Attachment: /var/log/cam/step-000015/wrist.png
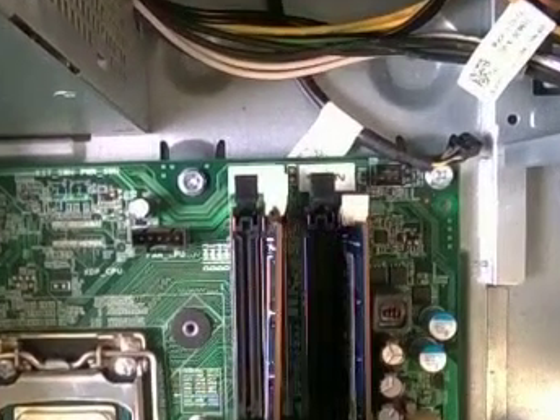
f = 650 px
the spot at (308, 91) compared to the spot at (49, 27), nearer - The spot at (49, 27).
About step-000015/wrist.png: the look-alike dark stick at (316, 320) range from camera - 175mm.
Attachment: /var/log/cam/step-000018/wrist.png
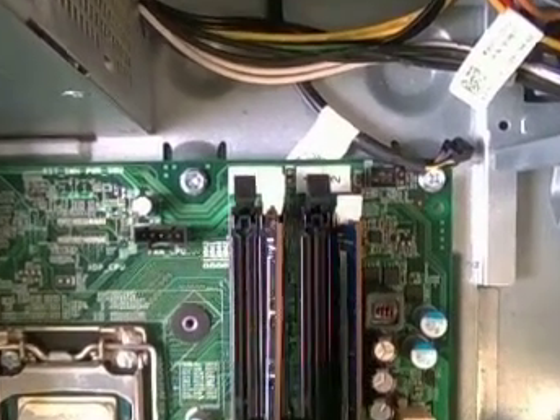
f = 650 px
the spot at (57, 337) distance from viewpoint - 191mm.
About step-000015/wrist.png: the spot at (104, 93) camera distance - 129mm.
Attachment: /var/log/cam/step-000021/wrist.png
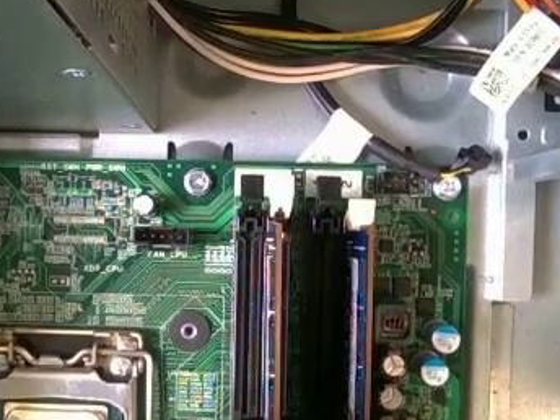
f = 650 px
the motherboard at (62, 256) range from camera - 184mm.
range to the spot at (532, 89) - 182mm.
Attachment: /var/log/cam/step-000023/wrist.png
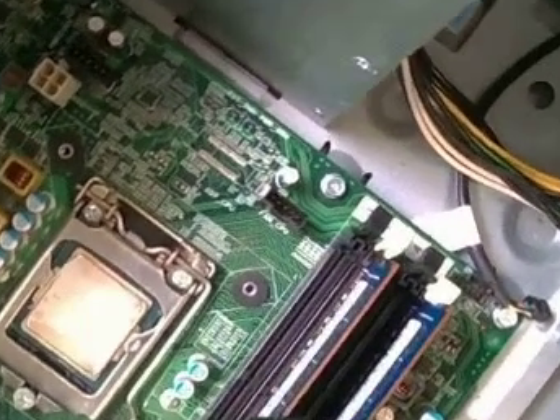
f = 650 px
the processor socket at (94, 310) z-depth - 201mm.
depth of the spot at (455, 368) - 220mm.
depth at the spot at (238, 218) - 212mm.
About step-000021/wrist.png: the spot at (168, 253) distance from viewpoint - 186mm.
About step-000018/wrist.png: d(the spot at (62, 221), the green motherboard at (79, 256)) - 12mm.
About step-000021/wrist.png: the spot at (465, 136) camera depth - 203mm.
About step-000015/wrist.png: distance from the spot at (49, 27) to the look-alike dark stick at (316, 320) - 111mm.
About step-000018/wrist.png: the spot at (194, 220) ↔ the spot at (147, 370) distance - 48mm.
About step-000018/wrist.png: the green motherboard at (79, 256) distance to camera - 193mm.
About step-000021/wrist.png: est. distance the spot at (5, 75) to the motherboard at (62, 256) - 75mm.
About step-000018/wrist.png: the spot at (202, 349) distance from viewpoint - 196mm.
